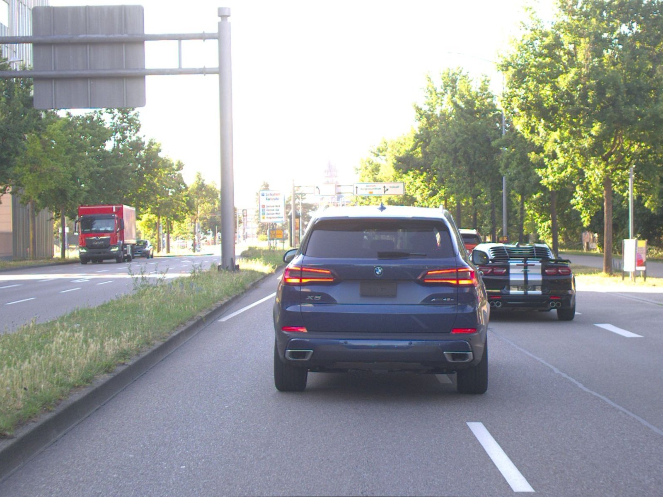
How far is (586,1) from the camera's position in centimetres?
4348

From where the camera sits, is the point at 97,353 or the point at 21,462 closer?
the point at 21,462

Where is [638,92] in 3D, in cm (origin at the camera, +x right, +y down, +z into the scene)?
(899, -454, 4142)

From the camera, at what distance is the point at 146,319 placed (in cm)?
1968

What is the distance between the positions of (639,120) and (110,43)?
51.2 feet

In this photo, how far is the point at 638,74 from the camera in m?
41.6

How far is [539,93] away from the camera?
42541 mm

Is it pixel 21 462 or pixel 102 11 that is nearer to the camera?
pixel 21 462

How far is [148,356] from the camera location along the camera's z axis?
14945 mm

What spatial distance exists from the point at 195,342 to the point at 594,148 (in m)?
25.3

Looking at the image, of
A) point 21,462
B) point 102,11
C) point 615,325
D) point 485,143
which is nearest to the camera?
point 21,462

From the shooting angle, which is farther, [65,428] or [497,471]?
[65,428]

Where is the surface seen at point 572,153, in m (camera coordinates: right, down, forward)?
(7.70, -3.01, 45.34)

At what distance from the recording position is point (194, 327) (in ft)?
63.6

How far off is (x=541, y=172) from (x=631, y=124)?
1255 cm

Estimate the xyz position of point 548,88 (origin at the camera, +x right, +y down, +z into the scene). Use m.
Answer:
(6.44, -4.72, 42.17)

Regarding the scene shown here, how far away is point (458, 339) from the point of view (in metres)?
11.8

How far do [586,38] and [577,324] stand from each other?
68.7 ft

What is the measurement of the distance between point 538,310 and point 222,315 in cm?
520

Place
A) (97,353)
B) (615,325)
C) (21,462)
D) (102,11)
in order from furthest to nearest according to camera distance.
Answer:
(102,11) → (615,325) → (97,353) → (21,462)

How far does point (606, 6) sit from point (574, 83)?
331 cm

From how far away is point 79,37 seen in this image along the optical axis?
41.3 meters

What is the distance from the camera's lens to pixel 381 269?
1178cm
